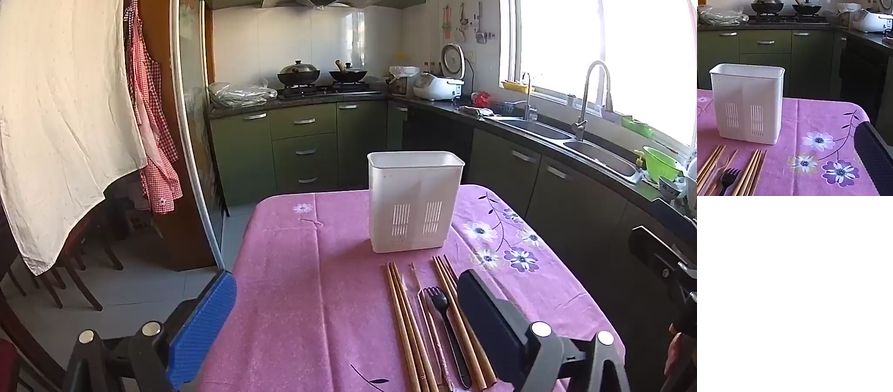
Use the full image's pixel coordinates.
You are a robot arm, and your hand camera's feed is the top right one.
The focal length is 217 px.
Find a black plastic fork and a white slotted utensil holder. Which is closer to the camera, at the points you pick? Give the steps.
Black plastic fork: at (728, 177), depth ≈ 33.7 cm
White slotted utensil holder: at (748, 105), depth ≈ 41.6 cm
Comparison: 33.7 < 41.6
Answer: black plastic fork
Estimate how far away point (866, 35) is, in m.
1.403
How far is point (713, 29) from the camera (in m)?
1.846
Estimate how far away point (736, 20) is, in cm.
194.3
